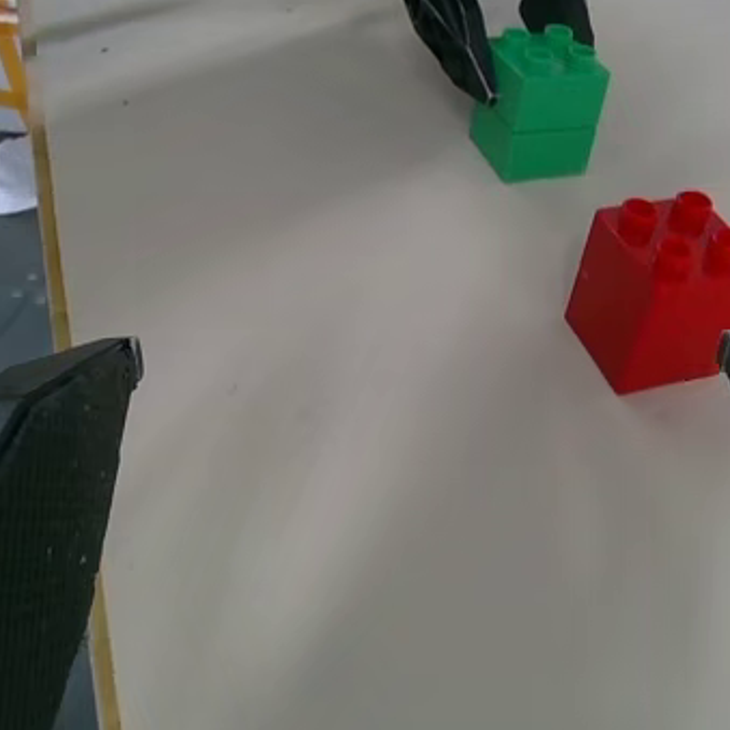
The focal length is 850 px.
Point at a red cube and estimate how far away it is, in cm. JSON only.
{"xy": [670, 278], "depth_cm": 19.4}
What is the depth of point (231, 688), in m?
0.157
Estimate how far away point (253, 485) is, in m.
0.190
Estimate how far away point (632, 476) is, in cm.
19.8
